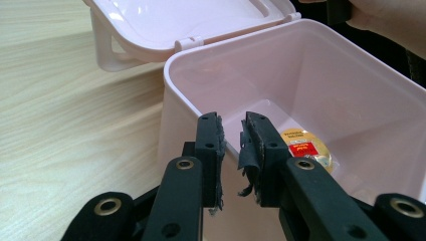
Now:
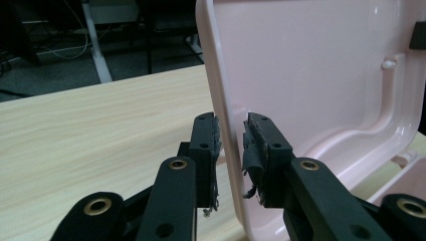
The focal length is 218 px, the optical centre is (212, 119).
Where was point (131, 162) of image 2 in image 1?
[37, 60]
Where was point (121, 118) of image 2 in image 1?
[20, 22]
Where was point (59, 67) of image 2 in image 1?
out of view
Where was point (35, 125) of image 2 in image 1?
out of view
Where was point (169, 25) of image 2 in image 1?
out of view
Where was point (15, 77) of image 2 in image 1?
out of view
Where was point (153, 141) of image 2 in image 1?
[64, 44]
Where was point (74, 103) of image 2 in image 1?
out of view
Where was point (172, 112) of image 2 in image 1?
[87, 21]
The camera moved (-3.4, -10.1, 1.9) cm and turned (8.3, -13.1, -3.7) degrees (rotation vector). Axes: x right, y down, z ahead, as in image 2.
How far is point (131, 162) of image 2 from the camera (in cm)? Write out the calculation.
Match in image 1: (37, 60)
Lens distortion: small
Without the rotation = (37, 60) rotated by (-8.3, 13.1, 3.7) degrees = (113, 91)
Parallax in y = 91 - 162 = -71 px
Pixels from centre = 91 - 119 = -28 px
Depth = (focal length * move down - pixels from centre * move ahead) / parallax = (218 * (-10.1) - (-28) * 1.9) / (-71) = (-2201.8 - (-53.2)) / (-71) = -2148.6 / (-71) = 30.3 cm
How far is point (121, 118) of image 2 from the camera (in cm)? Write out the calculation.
Match in image 1: (20, 22)
Lens distortion: small
Without the rotation = (20, 22) rotated by (-8.3, 13.1, 3.7) degrees = (106, 60)
Parallax in y = 60 - 118 = -58 px
Pixels from centre = 60 - 119 = -59 px
Depth = (focal length * move down - pixels from centre * move ahead) / parallax = (218 * (-10.1) - (-59) * 1.9) / (-58) = (-2201.8 - (-112.1)) / (-58) = -2089.7 / (-58) = 36.0 cm
